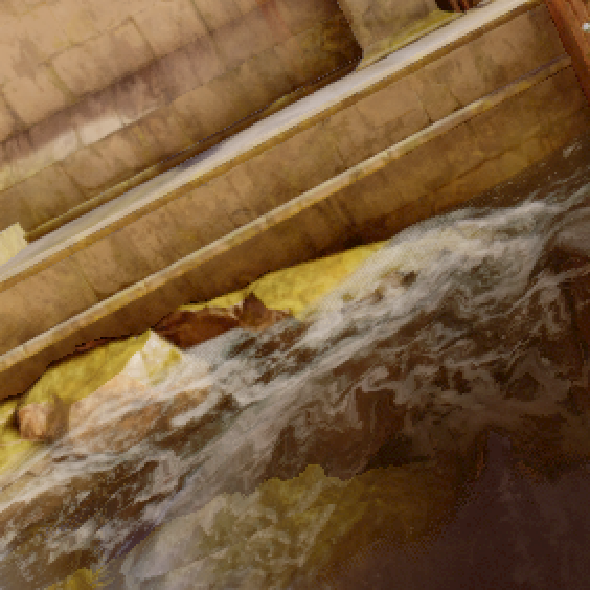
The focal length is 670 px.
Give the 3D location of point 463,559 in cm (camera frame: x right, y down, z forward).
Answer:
(96, 143, 384)

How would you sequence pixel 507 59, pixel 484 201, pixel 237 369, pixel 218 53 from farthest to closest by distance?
1. pixel 218 53
2. pixel 237 369
3. pixel 484 201
4. pixel 507 59

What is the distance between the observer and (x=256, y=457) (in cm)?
672

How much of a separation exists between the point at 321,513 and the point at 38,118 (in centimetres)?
707

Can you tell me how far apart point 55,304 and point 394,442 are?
3.71 m

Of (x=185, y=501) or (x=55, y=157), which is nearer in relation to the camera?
(x=185, y=501)

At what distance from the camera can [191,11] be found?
28.6 feet

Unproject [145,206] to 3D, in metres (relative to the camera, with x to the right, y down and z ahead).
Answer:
(-1.40, -0.91, 6.79)

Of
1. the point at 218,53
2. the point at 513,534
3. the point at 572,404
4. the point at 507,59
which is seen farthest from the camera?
the point at 218,53

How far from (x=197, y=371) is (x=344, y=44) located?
4.49 metres

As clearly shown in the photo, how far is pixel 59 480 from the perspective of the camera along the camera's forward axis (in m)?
7.08

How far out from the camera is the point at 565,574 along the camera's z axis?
356cm

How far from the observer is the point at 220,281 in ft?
23.4

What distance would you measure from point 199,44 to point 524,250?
5139 mm

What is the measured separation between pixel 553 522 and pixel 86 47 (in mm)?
8017

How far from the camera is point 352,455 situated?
5850mm

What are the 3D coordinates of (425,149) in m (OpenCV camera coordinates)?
(1.34, -1.49, 6.56)

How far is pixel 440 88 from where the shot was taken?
20.7ft

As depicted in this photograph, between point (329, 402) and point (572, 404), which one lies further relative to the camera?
point (329, 402)

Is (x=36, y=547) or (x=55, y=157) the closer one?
(x=36, y=547)

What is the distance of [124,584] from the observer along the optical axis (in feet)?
17.2

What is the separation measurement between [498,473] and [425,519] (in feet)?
2.79

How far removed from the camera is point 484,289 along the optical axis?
649cm
